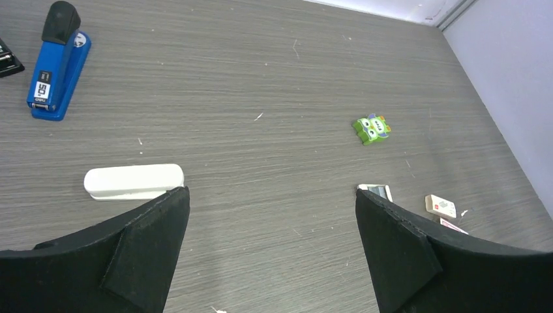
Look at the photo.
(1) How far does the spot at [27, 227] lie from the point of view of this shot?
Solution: 11.8 inches
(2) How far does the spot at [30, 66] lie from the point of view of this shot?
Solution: 14.6 inches
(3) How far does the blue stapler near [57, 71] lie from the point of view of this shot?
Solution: 13.3 inches
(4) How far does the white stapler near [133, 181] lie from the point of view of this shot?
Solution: 12.4 inches
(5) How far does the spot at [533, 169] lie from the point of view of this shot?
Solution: 27.0 inches
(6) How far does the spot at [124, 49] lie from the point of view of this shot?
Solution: 17.1 inches
